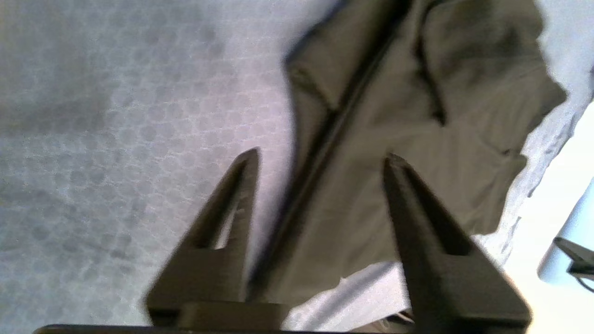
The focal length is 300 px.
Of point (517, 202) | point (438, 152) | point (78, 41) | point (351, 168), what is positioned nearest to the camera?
point (78, 41)

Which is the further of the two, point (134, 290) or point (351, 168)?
point (351, 168)

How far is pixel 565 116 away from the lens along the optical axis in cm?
78.7

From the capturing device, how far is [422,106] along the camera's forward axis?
228mm

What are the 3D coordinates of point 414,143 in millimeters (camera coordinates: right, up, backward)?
(100, 24, -252)

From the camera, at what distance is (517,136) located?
508mm

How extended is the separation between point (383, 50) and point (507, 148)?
426 mm

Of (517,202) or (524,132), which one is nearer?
(524,132)

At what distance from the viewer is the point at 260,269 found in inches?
7.46

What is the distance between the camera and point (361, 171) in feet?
0.697

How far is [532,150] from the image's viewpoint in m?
0.668

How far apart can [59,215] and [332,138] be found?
137mm

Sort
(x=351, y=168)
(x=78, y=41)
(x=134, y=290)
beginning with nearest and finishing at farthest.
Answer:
(x=78, y=41)
(x=134, y=290)
(x=351, y=168)

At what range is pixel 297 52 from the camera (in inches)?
6.19

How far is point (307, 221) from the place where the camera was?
184 mm

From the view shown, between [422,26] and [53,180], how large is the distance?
0.226 m

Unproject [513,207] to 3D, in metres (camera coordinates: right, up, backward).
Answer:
(0.571, -0.092, -0.777)

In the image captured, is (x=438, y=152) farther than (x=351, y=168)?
Yes

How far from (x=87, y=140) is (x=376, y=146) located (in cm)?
17.0

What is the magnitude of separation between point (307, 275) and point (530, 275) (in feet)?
5.169

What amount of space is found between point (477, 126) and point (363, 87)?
0.246 metres

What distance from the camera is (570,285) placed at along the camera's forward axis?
1252mm

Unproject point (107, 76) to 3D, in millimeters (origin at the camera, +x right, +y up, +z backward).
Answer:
(-69, 35, -112)
